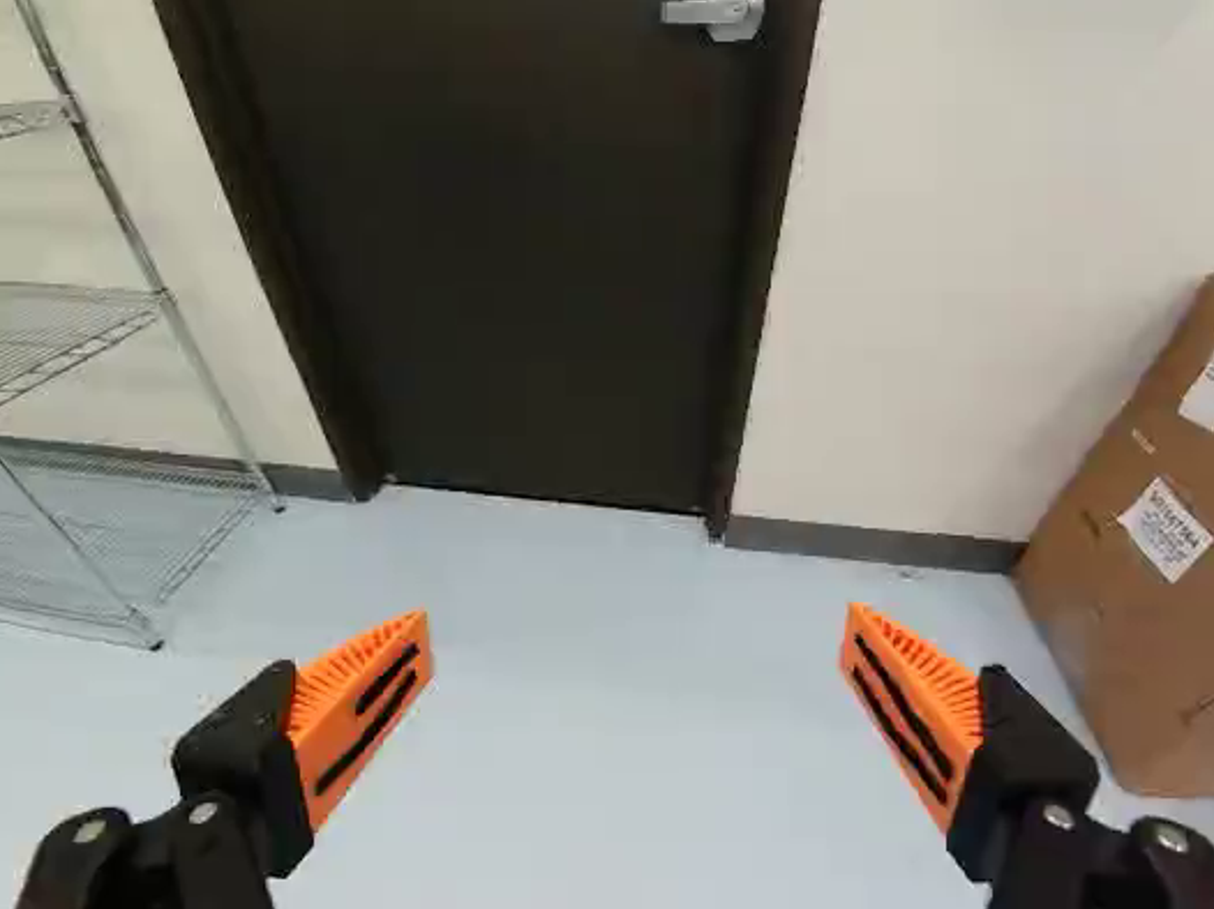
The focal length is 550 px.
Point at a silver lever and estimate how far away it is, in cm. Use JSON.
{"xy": [730, 12], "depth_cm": 72.6}
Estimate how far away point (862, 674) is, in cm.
16.9
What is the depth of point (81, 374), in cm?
134.6
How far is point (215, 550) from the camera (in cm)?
128.7
